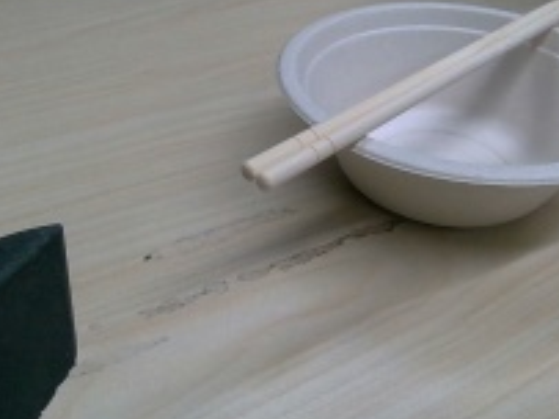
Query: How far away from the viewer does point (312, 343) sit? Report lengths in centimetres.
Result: 17.8 cm
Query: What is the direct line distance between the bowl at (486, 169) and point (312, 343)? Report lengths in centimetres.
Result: 7.1 cm
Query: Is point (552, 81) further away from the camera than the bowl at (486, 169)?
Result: yes
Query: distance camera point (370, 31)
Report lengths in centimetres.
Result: 25.8 cm
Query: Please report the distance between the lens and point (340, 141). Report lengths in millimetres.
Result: 170 mm
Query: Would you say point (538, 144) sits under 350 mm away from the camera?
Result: yes
